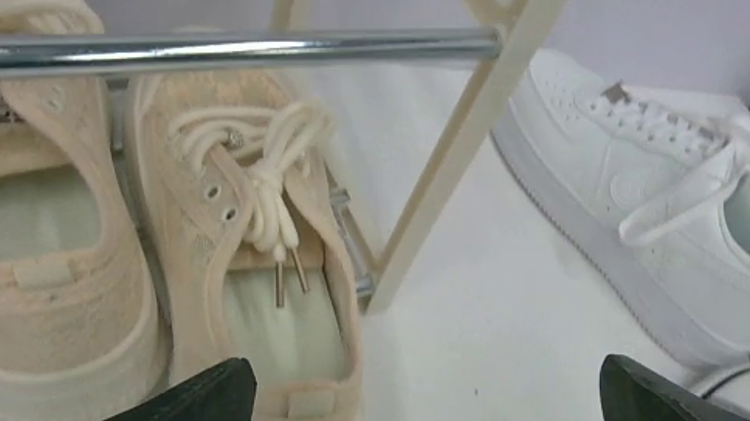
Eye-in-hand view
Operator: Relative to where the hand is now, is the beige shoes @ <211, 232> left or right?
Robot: My answer: left.
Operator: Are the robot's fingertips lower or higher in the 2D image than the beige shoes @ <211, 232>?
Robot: The robot's fingertips are lower in the 2D image.
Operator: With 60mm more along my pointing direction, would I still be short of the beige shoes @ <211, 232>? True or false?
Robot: true
